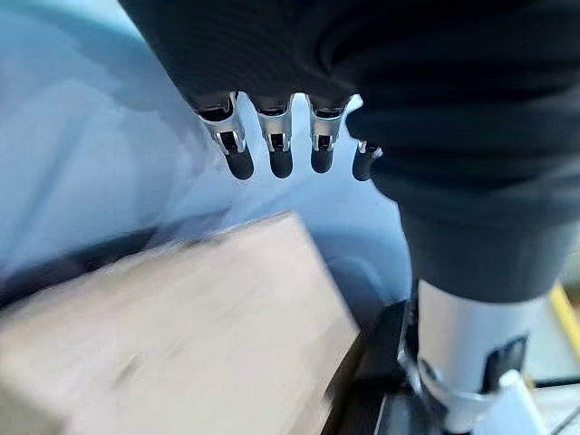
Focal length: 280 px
nearer of the point at <521, 352> and the point at <130, 371>: the point at <521, 352>
lens-to-point at <117, 132> distance: 13.8 centimeters
the point at <443, 244> depth: 6.1 centimeters
